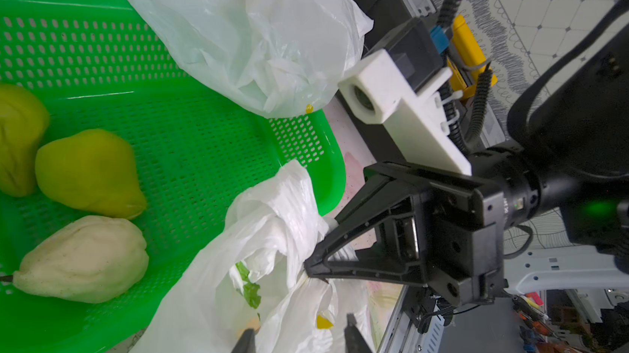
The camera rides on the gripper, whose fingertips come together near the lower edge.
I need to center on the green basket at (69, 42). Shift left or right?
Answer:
Left, judging by the image.
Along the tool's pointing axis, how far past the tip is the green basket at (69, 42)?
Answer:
Approximately 210 mm.
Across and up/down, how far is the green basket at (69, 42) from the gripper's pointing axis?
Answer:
Move 216 mm left and 103 mm up.
